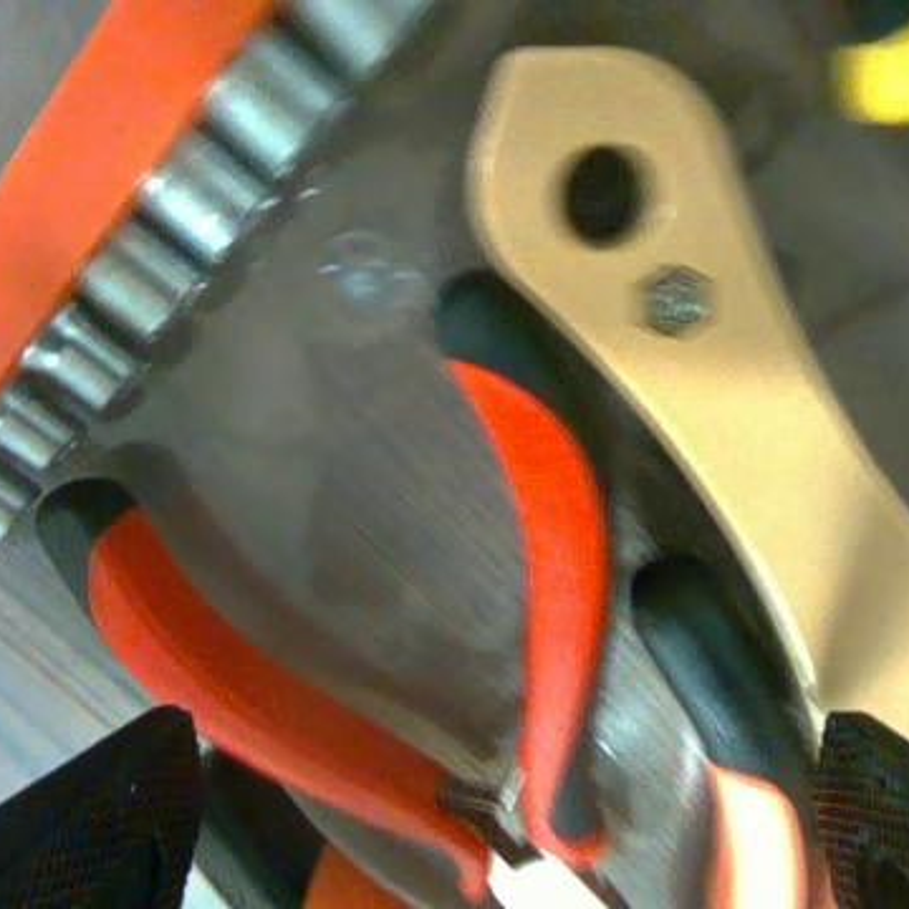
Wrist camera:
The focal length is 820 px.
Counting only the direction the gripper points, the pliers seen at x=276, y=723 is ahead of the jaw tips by 1.4 cm.
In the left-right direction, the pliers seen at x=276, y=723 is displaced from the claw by 3.1 cm to the left.
